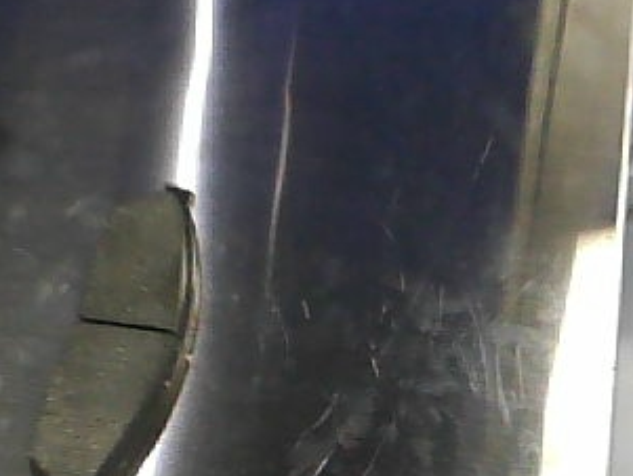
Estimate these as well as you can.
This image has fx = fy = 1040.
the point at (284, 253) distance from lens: 33.9 cm
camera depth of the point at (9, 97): 38.2 cm
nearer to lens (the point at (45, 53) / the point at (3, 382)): The point at (3, 382)
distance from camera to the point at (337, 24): 38.0 cm
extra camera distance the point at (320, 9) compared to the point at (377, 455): 7.8 cm
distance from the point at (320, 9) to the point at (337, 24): 1.0 cm
